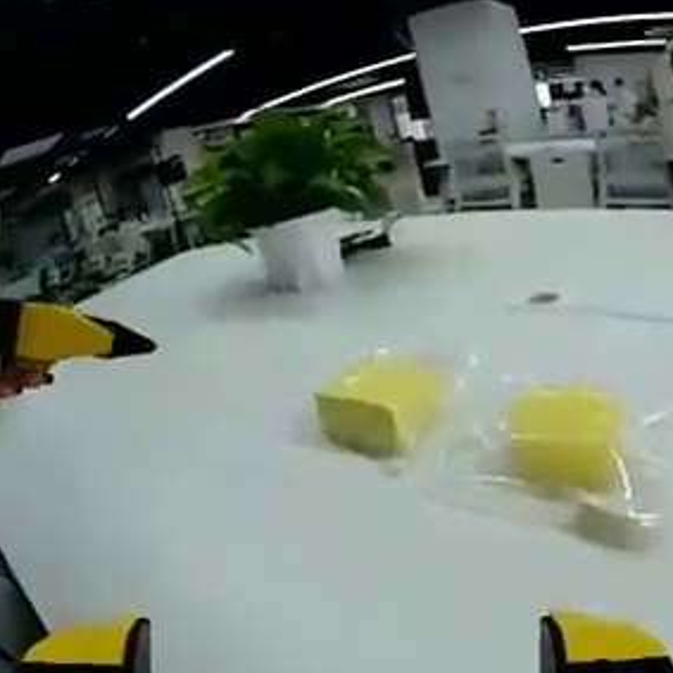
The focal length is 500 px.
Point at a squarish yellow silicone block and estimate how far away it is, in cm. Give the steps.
Pixel: (379, 410)
Opposite edges: (317, 405), (443, 405)
Apparent size = 443 - 317 = 126 px
Actual size ≈ 10.3 cm
Distance = focal length × actual size / apparent size = 500 × 10.3 / 126 = 40.9 cm
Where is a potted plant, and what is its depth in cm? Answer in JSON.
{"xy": [274, 186], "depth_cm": 73.3}
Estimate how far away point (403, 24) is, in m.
4.478
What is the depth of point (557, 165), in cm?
270.1
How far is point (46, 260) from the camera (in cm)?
531.1
